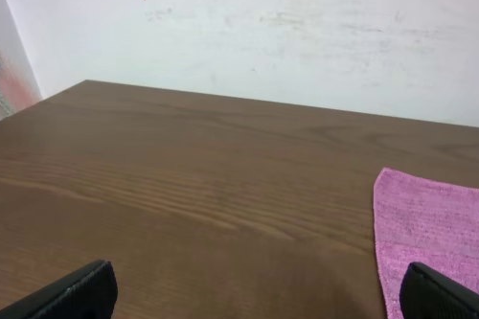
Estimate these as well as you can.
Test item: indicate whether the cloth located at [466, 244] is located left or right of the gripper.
right
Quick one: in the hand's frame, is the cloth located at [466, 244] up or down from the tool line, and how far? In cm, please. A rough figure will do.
down by 14
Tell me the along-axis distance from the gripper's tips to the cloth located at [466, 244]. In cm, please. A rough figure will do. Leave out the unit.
18
